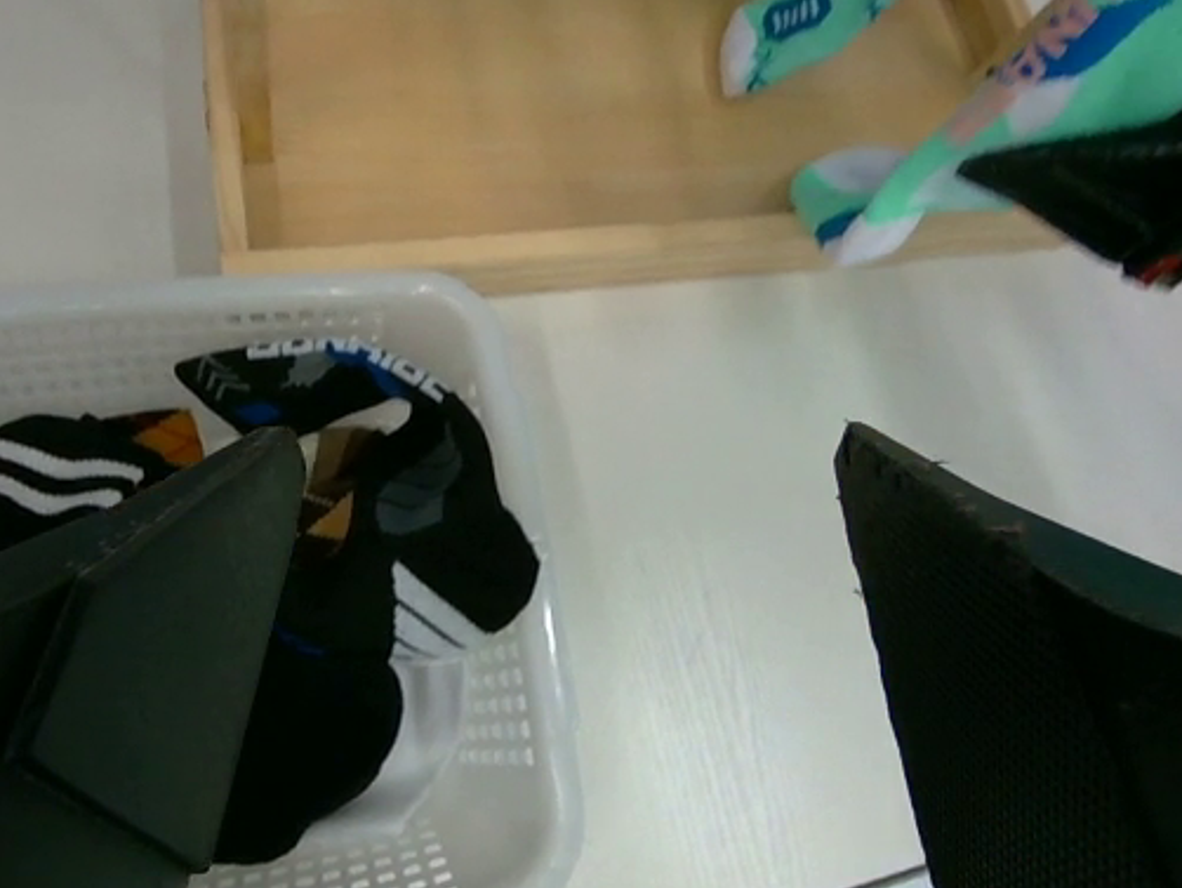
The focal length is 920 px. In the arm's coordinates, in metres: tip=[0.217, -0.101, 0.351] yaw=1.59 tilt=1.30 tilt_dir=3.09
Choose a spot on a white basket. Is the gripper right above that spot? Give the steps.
White basket: at (497, 825)
Spot straight below the gripper: (419, 619)
Gap right in the image ~ 0.040 m
Gap up in the image ~ -0.076 m
Image right, in the arm's axes = (cos(yaw), sin(yaw)) = (cos(1.59), sin(1.59)) = (-0.019, 1.000)
Image up, in the arm's axes = (-sin(yaw), cos(yaw)) = (-1.000, -0.019)
Move = gap right * image right + gap up * image up = 0.040 * (-0.019, 1.000) + (-0.076) * (-1.000, -0.019) = (0.075, 0.041) m
New position = tip + move = (0.217, -0.101) + (0.075, 0.041) = (0.292, -0.060) m
Length of the move = sqrt(0.075**2 + 0.041**2) = 0.085 m
Lined up (within 0.02 m)? 0.085 >= 0.02, so no
